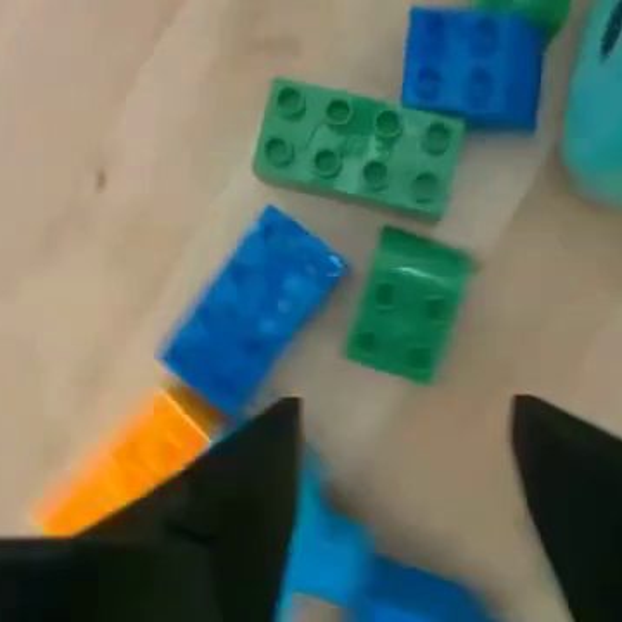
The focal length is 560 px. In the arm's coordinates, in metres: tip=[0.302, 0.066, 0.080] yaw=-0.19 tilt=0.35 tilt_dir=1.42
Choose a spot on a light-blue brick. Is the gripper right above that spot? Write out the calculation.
Light-blue brick: pixel (339, 562)
Going straight down, the gripper lands at: (386, 373)
Gap right in the image ~ -0.016 m
Gap up in the image ~ -0.062 m
Image right, in the arm's axes = (cos(yaw), sin(yaw)) = (cos(-0.19), sin(-0.19)) = (0.982, -0.189)
Image up, in the arm's axes = (-sin(yaw), cos(yaw)) = (0.189, 0.982)
Move = gap right * image right + gap up * image up = -0.016 * (0.982, -0.189) + (-0.062) * (0.189, 0.982) = (-0.027, -0.058) m
New position = tip + move = (0.302, 0.066) + (-0.027, -0.058) = (0.275, 0.008) m
Length of the move = sqrt((-0.027)**2 + (-0.058)**2) = 0.064 m
Lined up (within 0.02 m)? 0.064 >= 0.02, so no
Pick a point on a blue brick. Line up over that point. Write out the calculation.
Blue brick: pixel (253, 311)
Going straight down, the gripper lands at: (386, 373)
Gap right in the image ~ -0.043 m
Gap up in the image ~ 0.021 m
Image right, in the arm's axes = (cos(yaw), sin(yaw)) = (cos(-0.19), sin(-0.19)) = (0.982, -0.189)
Image up, in the arm's axes = (-sin(yaw), cos(yaw)) = (0.189, 0.982)
Move = gap right * image right + gap up * image up = -0.043 * (0.982, -0.189) + 0.021 * (0.189, 0.982) = (-0.038, 0.029) m
New position = tip + move = (0.302, 0.066) + (-0.038, 0.029) = (0.264, 0.095) m
Length of the move = sqrt((-0.038)**2 + 0.029**2) = 0.048 m
Lined up to begin with (within 0.02 m)? 0.048 >= 0.02, so no
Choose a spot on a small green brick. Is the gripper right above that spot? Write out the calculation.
Small green brick: pixel (403, 301)
Going straight down, the gripper lands at: (386, 373)
Gap right in the image ~ 0.005 m
Gap up in the image ~ 0.024 m
Image right, in the arm's axes = (cos(yaw), sin(yaw)) = (cos(-0.19), sin(-0.19)) = (0.982, -0.189)
Image up, in the arm's axes = (-sin(yaw), cos(yaw)) = (0.189, 0.982)
Move = gap right * image right + gap up * image up = 0.005 * (0.982, -0.189) + 0.024 * (0.189, 0.982) = (0.009, 0.023) m
New position = tip + move = (0.302, 0.066) + (0.009, 0.023) = (0.311, 0.089) m
Length of the move = sqrt(0.009**2 + 0.023**2) = 0.025 m
Lined up (within 0.02 m)? 0.025 >= 0.02, so no
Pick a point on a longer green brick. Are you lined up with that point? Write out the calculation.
Longer green brick: pixel (360, 152)
Going straight down, the gripper lands at: (386, 373)
Gap right in the image ~ -0.009 m
Gap up in the image ~ 0.072 m
Image right, in the arm's axes = (cos(yaw), sin(yaw)) = (cos(-0.19), sin(-0.19)) = (0.982, -0.189)
Image up, in the arm's axes = (-sin(yaw), cos(yaw)) = (0.189, 0.982)
Move = gap right * image right + gap up * image up = -0.009 * (0.982, -0.189) + 0.072 * (0.189, 0.982) = (0.005, 0.072) m
New position = tip + move = (0.302, 0.066) + (0.005, 0.072) = (0.307, 0.138) m
Length of the move = sqrt(0.005**2 + 0.072**2) = 0.072 m
Lined up (within 0.02 m)? 0.072 >= 0.02, so no
